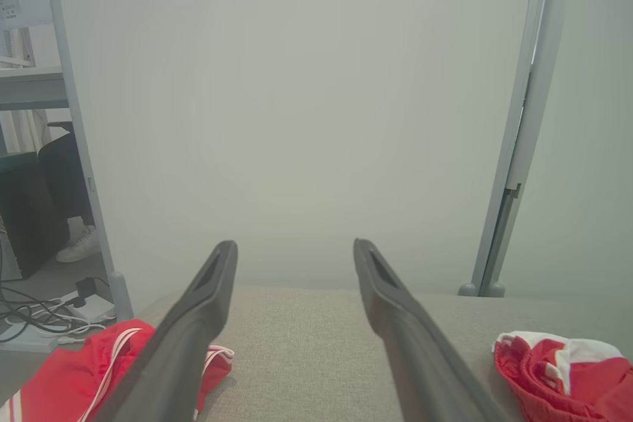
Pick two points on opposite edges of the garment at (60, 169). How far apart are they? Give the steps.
True span ≈ 39.9 cm
Edge pixels: (54, 140), (72, 216)
Span in the image = √((72 - 54)² + (216 - 140)²) = 78 px
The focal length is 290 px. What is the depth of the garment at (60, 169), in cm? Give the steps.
Depth = focal length × true span / span in the image = 290 × 39.9 / 78 = 148.3 cm
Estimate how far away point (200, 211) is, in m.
0.74
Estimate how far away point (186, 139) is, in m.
0.68
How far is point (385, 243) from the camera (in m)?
0.73
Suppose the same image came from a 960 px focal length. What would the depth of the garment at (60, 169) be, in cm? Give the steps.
Depth = focal length × true span / span in the image = 960 × 39.9 / 78 = 491.1 cm
